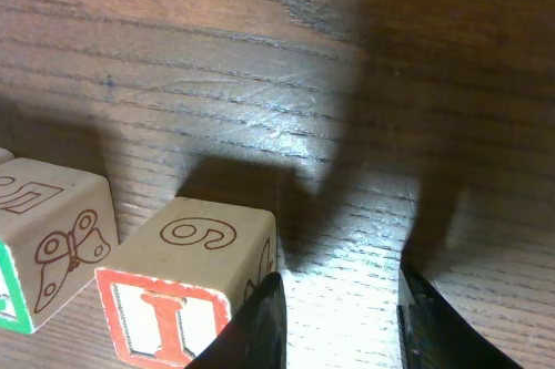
From the fingertips, the distance to the cube at (47, 212) comes to 7.2 cm.
